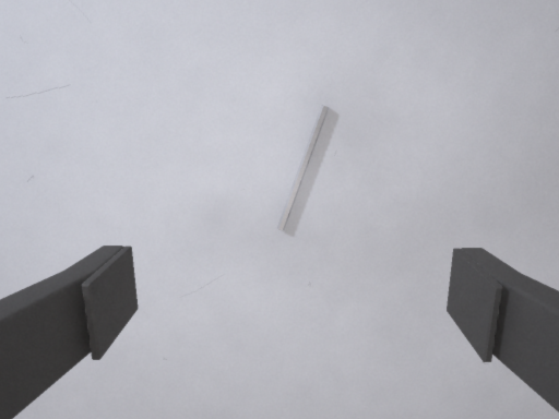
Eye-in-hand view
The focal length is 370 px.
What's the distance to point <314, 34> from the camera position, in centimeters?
20.2 centimeters
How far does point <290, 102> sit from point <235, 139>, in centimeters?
4.0 centimeters
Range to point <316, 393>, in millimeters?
291 millimeters
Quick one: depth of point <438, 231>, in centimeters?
24.1 centimeters
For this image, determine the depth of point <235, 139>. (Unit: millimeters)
224 millimeters
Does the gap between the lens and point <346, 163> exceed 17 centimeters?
Yes
